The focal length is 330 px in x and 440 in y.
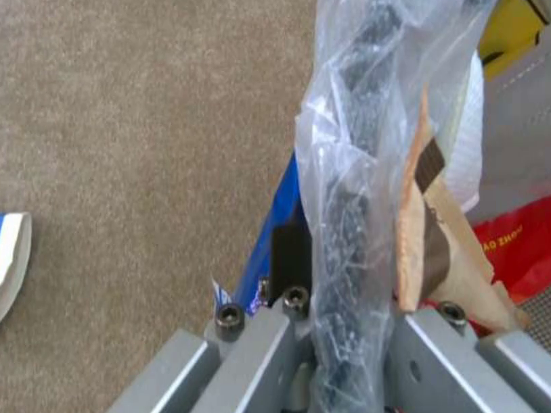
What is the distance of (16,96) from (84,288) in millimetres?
231

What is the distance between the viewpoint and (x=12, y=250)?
0.362m

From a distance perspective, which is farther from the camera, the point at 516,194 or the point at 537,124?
the point at 516,194

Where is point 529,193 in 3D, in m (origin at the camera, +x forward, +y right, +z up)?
(0.207, 0.164, 0.006)

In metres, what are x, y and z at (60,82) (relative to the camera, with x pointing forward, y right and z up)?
(0.462, -0.295, 0.128)

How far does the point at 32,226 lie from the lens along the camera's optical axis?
400 mm

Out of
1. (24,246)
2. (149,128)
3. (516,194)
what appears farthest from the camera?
(149,128)

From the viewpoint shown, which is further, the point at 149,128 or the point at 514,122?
the point at 149,128

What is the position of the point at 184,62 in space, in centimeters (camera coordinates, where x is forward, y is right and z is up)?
(48.3, -13.1, 15.6)

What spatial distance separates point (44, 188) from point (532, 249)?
497mm

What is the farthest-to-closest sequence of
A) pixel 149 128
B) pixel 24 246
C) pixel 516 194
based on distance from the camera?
pixel 149 128
pixel 24 246
pixel 516 194

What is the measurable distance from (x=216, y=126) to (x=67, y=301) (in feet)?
0.789

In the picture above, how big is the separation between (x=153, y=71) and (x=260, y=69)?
152 millimetres

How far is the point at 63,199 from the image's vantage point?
1.351 feet

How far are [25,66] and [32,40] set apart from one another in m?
0.034

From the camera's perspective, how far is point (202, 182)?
0.430 meters

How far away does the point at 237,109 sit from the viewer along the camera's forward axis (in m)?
0.465

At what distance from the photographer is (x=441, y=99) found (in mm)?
104

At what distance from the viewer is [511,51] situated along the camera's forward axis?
16.5cm

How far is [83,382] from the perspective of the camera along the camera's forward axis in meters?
0.363

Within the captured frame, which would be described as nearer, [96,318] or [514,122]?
[514,122]

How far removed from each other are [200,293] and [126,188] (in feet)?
0.459

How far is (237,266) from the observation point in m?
0.405
